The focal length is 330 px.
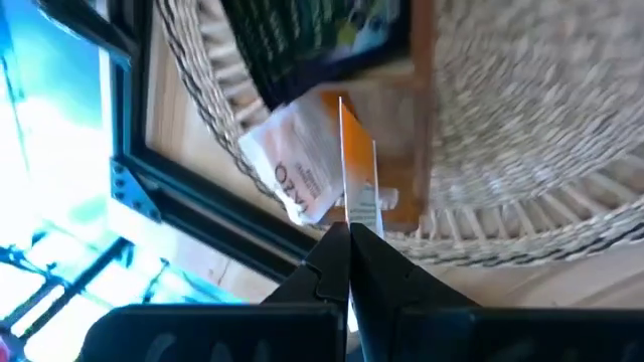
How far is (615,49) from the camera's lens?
6.42 inches

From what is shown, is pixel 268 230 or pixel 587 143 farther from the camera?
pixel 268 230

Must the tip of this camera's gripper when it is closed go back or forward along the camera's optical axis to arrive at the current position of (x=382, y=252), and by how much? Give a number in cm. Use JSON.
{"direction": "back", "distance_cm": 2.8}

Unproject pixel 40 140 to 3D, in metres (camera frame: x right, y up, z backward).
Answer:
(-1.566, 0.240, -1.781)

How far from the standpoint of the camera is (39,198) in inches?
86.57

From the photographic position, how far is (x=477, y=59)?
183mm

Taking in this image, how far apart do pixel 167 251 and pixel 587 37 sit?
17.85 inches

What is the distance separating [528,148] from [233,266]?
0.331 m

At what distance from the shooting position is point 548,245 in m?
0.244

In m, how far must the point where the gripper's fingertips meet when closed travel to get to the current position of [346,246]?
0.024

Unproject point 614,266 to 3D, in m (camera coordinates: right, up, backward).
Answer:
(0.219, -0.063, -0.243)

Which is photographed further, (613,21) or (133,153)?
(133,153)

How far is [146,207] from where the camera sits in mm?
336

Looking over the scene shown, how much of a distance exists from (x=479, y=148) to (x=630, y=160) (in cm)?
8.4

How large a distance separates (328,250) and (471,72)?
0.519 ft

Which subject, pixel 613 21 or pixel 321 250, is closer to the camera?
pixel 321 250

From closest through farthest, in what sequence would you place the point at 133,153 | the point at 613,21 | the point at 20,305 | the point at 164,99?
the point at 613,21, the point at 164,99, the point at 133,153, the point at 20,305

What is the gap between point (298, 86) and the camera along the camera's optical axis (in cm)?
14.9

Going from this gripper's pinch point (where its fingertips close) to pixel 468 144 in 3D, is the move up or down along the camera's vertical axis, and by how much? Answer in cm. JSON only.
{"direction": "up", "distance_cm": 4.5}

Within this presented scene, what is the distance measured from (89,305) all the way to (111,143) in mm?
2987

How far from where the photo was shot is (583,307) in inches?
10.82

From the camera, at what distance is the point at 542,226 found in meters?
0.236

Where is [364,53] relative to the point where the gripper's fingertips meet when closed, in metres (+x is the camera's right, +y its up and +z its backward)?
(0.009, 0.079, -0.041)

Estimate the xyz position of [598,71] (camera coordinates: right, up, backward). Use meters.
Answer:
(0.145, 0.059, -0.170)

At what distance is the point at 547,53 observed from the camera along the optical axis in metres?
0.172

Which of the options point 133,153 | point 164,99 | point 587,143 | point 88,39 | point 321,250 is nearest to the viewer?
point 321,250

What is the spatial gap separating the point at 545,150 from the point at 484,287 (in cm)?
14.8
